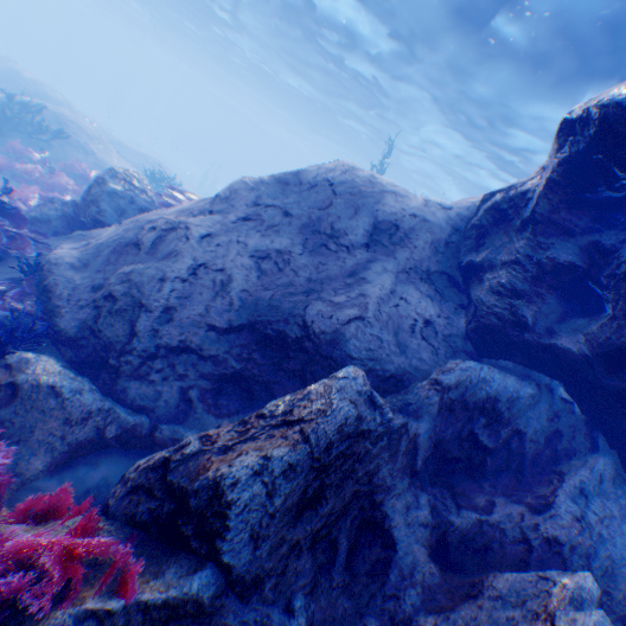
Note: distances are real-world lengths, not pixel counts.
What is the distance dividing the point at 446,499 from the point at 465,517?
0.73ft

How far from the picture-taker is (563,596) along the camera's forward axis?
2.76 m

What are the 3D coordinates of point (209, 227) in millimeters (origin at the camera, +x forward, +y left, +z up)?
(5430, 1463, 1237)

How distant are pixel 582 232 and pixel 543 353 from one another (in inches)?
59.5

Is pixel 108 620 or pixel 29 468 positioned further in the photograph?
pixel 29 468

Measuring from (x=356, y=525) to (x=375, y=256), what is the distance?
3231mm

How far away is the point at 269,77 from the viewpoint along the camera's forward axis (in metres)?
32.6

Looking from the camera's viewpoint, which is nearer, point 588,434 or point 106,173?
point 588,434

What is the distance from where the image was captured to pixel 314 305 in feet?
15.3

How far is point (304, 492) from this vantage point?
2897mm

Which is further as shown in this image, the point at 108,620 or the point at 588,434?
the point at 588,434

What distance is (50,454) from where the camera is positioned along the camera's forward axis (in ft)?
13.1

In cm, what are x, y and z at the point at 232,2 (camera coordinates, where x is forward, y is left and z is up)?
(2137, 458, 1795)

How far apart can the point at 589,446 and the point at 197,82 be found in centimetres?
7762

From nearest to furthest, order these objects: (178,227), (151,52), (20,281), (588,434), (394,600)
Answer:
1. (394,600)
2. (588,434)
3. (178,227)
4. (20,281)
5. (151,52)

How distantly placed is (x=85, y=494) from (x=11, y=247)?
4.85 meters

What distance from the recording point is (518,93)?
13176 mm

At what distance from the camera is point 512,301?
4.45 m

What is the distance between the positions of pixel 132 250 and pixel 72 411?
2.49 metres

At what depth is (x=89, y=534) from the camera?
284 cm

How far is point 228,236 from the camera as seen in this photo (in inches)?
212

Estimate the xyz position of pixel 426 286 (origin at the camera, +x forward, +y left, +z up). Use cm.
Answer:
(529, -162, 39)

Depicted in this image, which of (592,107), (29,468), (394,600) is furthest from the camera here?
(29,468)
